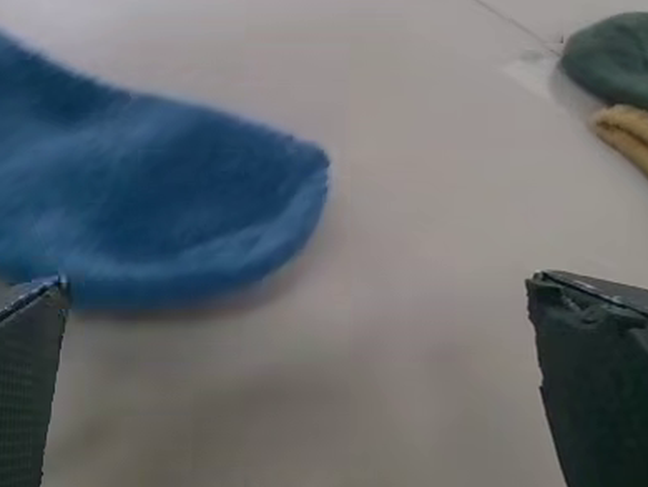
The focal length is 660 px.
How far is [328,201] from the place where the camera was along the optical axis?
0.652 feet

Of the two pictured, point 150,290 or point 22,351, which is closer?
point 22,351

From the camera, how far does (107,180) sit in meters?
0.171

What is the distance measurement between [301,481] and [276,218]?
69 millimetres

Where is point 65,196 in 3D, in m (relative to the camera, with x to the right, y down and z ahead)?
(-0.068, -0.012, 0.166)

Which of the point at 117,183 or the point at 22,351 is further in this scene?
the point at 117,183

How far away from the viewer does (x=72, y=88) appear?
0.642 ft

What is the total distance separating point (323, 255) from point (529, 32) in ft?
0.572

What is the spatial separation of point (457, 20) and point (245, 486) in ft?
0.756

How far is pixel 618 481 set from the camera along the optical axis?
0.079 metres

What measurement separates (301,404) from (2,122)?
0.122 m

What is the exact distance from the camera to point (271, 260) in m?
0.166

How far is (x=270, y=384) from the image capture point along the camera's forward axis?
0.149 metres

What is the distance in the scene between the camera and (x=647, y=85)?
251 mm

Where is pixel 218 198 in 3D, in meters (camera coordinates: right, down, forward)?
(-0.029, -0.012, 0.175)

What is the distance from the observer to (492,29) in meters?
0.294

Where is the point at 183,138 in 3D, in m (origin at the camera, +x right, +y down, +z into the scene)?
(-0.040, -0.030, 0.181)

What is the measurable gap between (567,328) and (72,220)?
12.1 cm

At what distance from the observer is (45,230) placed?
158 mm

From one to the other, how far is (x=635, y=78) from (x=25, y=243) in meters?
0.222
